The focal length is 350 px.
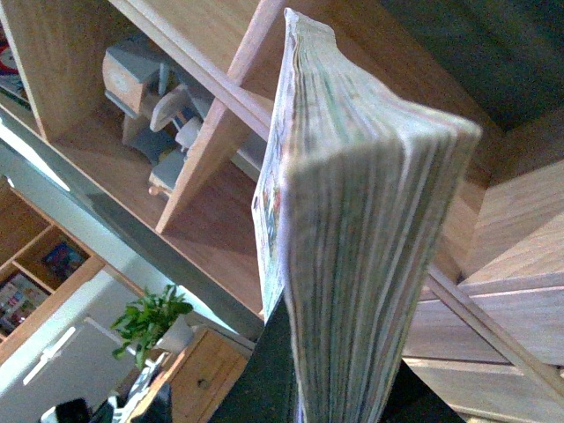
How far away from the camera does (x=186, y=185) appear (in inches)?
23.78

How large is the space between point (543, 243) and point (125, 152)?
903 mm

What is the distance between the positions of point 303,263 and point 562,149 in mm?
497

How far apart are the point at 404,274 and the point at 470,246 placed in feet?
1.387

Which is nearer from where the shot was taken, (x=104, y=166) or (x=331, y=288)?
(x=331, y=288)

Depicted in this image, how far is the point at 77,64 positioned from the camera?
2.350 ft

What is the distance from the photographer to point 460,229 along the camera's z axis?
43.5 centimetres

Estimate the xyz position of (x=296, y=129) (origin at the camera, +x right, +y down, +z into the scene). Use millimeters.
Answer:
(3, -16, 66)

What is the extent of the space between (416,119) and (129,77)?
59.8 cm

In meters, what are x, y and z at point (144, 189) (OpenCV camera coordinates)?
(-0.358, -0.066, 0.910)

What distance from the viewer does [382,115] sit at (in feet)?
0.222

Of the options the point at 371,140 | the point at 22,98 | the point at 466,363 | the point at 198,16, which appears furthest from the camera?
the point at 22,98

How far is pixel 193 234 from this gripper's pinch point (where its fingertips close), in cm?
87.7

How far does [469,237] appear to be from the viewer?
0.438 meters

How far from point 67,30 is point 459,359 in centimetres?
86.5

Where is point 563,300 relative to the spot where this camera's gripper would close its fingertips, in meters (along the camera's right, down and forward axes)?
(0.255, 0.056, 0.223)

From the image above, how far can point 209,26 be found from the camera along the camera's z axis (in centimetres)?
35.9

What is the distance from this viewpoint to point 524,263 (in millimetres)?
344

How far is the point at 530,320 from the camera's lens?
36.9 cm

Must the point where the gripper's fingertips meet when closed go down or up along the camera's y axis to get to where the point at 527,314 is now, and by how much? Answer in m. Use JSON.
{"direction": "down", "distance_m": 0.081}

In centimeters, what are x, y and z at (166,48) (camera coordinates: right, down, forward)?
(-12.2, -17.6, 36.6)

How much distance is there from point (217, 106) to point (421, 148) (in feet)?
1.189

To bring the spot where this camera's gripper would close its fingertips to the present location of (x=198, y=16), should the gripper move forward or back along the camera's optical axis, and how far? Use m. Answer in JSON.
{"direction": "forward", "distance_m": 0.257}

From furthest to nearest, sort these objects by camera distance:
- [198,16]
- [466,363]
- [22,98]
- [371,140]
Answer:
[22,98]
[466,363]
[198,16]
[371,140]

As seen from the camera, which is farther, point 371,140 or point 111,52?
point 111,52

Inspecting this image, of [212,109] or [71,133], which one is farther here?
[71,133]

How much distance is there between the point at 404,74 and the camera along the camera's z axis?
48.9 centimetres
